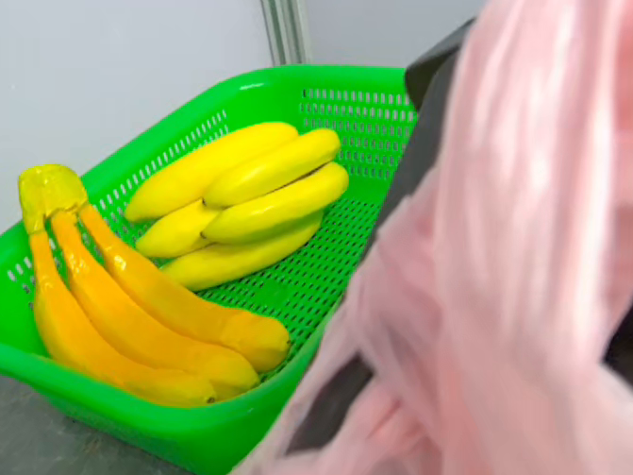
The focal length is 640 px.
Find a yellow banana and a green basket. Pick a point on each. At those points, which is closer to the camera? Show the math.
Yellow banana: at (175, 184), depth: about 47.6 cm
Green basket: at (340, 98), depth: about 55.7 cm
Compare the depths: 47.6 < 55.7
Closer to the camera: yellow banana
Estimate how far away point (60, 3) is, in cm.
56.6
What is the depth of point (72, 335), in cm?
41.7
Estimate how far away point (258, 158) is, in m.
0.480
